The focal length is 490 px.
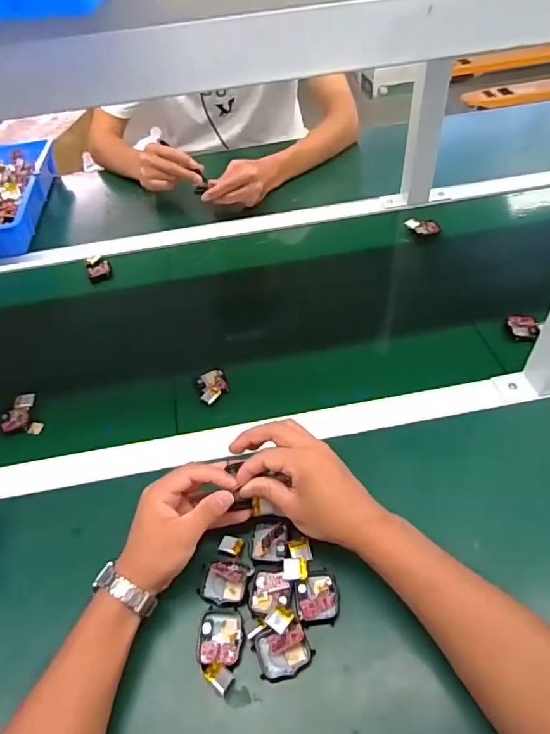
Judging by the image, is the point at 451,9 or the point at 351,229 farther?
the point at 351,229

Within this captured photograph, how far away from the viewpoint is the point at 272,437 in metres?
0.45

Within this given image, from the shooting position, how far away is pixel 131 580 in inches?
16.25

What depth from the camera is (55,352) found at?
4.017 feet

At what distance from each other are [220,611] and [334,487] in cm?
15.5

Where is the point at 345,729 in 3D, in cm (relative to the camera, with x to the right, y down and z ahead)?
(5.4, 28.1, 38.3)

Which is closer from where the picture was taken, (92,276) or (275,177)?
(92,276)

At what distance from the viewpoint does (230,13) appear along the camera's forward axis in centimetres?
29.8

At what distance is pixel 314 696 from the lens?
398mm

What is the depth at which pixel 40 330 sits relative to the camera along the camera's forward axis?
122.1 cm

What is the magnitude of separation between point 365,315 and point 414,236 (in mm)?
536

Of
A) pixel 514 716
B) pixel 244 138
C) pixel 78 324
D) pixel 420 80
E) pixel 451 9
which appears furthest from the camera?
pixel 78 324

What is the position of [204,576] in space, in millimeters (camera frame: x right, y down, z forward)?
(-65, 196, 460)

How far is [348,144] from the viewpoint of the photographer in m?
1.00

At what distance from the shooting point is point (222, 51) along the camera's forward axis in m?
0.31

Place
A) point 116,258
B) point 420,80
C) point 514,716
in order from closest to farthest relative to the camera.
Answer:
point 514,716, point 420,80, point 116,258

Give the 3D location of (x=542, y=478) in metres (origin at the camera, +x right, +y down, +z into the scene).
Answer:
(0.267, 0.111, 0.493)

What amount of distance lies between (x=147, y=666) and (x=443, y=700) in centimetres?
23.9

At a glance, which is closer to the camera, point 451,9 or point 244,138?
point 451,9

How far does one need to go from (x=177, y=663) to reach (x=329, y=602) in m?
0.14

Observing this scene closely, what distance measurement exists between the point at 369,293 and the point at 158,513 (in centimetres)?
101.0

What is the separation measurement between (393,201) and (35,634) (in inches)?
31.37

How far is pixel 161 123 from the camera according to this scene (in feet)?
3.50
